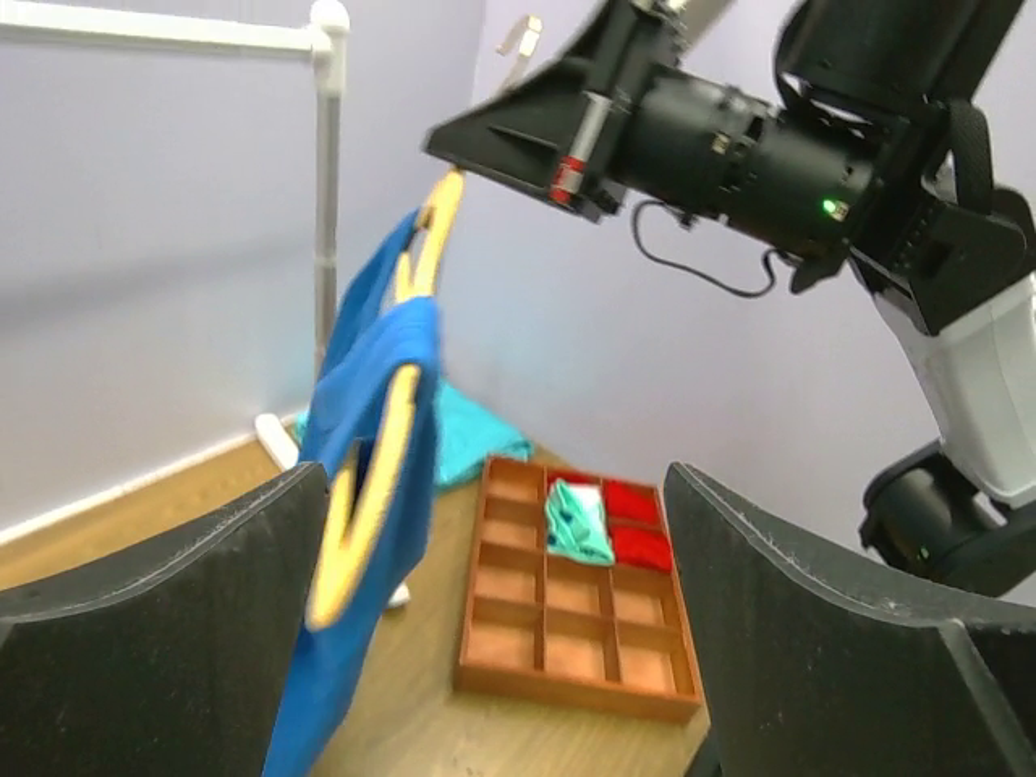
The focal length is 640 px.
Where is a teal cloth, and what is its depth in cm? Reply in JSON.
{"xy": [577, 534], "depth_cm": 80.0}
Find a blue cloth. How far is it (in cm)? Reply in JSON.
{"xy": [373, 343], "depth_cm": 26.2}
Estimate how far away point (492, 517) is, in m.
0.88
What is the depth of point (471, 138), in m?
0.32
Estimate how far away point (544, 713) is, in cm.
67.0
